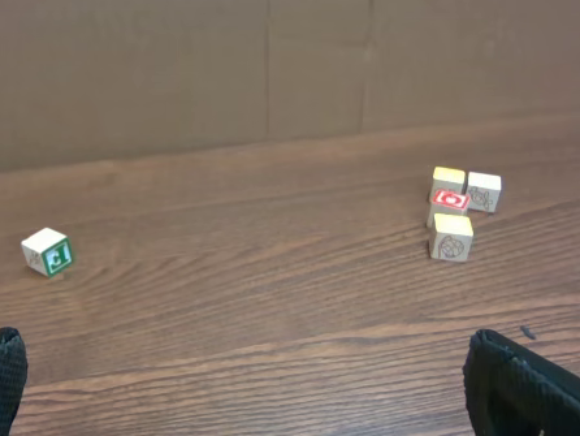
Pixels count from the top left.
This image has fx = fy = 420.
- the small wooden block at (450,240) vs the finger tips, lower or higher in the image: higher
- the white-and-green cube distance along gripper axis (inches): 9.5
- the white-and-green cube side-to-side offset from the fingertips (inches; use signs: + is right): -6.6
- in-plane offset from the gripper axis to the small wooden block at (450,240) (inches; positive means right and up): (7.2, -4.6)
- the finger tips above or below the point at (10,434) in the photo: above
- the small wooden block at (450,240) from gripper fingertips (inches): 12.8
